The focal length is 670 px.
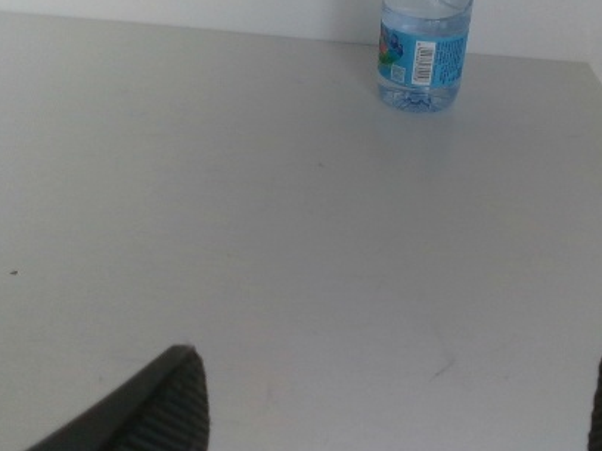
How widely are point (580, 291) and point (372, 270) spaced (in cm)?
11.6

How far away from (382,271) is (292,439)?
117 millimetres

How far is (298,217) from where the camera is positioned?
407 mm

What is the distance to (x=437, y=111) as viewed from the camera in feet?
1.682

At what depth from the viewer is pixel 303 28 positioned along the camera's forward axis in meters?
0.626

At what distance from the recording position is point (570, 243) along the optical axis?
15.45 inches

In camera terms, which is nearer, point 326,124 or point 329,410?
point 329,410

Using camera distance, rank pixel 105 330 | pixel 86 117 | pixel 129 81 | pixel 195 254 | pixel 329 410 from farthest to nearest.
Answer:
1. pixel 129 81
2. pixel 86 117
3. pixel 195 254
4. pixel 105 330
5. pixel 329 410

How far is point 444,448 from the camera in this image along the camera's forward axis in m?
0.278

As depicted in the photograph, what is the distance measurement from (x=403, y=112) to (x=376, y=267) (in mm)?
192

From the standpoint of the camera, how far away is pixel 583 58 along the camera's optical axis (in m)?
0.611

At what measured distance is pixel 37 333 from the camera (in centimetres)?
32.8

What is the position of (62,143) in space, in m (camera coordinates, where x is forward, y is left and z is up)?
(0.462, 0.157, 0.055)

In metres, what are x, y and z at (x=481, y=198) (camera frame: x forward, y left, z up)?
(0.429, -0.119, 0.018)

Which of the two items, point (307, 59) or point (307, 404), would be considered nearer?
point (307, 404)

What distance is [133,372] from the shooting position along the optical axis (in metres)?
0.310

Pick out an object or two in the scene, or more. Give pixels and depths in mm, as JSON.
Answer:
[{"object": "bottle", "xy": [424, 36], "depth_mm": 470}]
